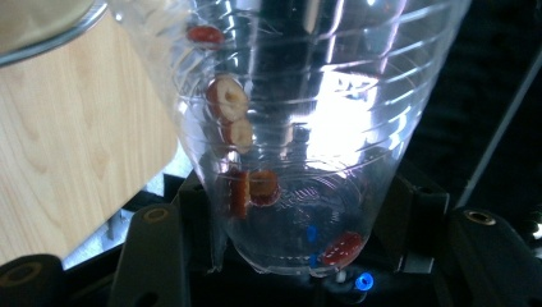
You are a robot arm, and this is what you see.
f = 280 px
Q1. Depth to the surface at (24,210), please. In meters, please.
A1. 0.24 m

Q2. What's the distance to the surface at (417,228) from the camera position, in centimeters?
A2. 7 cm

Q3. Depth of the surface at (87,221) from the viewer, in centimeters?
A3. 32 cm

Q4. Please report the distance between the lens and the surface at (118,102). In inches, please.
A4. 13 in

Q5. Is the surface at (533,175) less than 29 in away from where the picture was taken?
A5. no

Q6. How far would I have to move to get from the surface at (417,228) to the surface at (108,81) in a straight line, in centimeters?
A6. 33 cm

